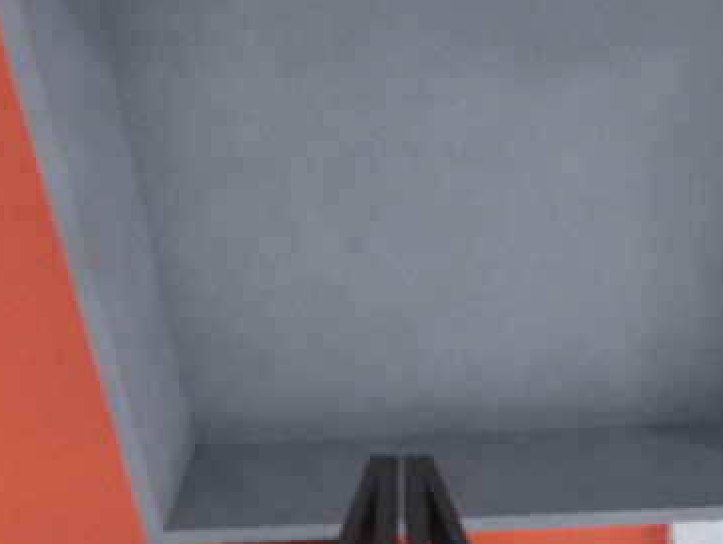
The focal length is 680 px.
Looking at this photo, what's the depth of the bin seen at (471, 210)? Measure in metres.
0.238 m
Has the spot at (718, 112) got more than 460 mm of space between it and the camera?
no
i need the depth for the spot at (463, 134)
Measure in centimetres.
22.7 cm
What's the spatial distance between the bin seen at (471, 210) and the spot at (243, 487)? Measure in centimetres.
13.5 cm
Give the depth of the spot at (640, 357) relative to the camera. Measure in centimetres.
26.0 cm
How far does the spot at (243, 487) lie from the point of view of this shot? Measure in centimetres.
25.8 cm
